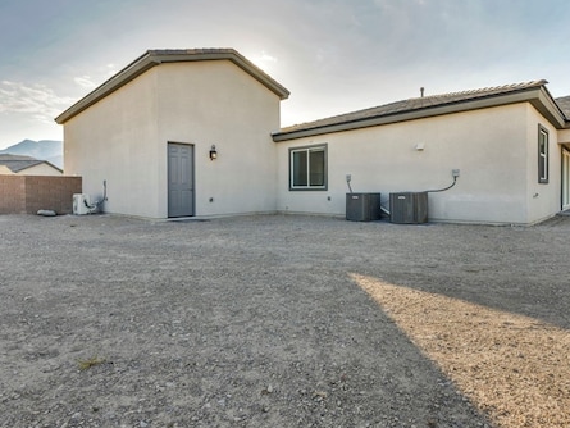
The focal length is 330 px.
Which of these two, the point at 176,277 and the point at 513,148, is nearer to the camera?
the point at 176,277

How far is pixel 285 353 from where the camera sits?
6.40 feet

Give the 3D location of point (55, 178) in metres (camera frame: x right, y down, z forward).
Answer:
(-7.76, -1.28, 12.30)

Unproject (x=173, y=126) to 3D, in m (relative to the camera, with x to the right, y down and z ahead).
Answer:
(-2.88, -2.36, 8.97)

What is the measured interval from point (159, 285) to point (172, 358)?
61.6 inches

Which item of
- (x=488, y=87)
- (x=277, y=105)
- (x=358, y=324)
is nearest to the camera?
(x=358, y=324)

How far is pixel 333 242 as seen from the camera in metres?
5.45

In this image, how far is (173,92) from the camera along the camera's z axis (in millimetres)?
8948

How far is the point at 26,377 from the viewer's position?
188 centimetres

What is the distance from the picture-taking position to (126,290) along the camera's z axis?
3298 mm

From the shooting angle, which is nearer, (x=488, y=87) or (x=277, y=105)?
(x=488, y=87)

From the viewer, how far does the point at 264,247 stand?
17.0 feet

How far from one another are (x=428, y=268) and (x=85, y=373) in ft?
10.6

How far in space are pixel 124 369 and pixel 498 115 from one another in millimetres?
7691

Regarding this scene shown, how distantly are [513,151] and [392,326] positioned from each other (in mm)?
6146

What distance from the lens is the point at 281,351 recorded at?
6.47 feet

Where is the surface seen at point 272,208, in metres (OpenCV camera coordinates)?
(-0.36, -0.23, 11.33)

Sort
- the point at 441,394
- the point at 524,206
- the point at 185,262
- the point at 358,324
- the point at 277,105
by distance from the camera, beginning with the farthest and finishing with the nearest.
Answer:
the point at 277,105, the point at 524,206, the point at 185,262, the point at 358,324, the point at 441,394

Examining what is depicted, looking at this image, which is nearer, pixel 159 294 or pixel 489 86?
pixel 159 294

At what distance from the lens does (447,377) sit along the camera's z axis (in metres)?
1.60

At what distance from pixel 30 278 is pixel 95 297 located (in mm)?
1238

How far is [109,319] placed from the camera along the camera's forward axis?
2.60m

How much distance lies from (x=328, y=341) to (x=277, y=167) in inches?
381
